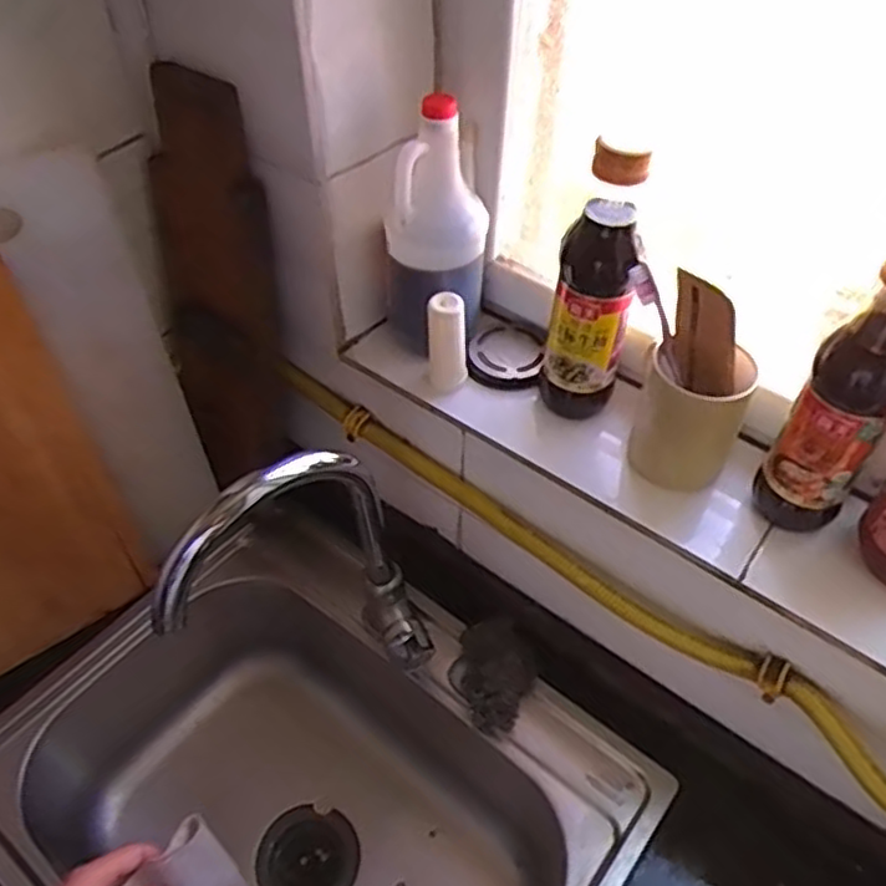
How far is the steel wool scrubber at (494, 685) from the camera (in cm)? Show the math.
Edges: (496, 617), (496, 738)
Actual span: about 12.0 cm
Span in pixels = 738 - 617 = 121 px
Focal length: about 790 px
Distance = focal length * actual span / span in pixels = 790 * 12.0 / 121 = 78.3 cm
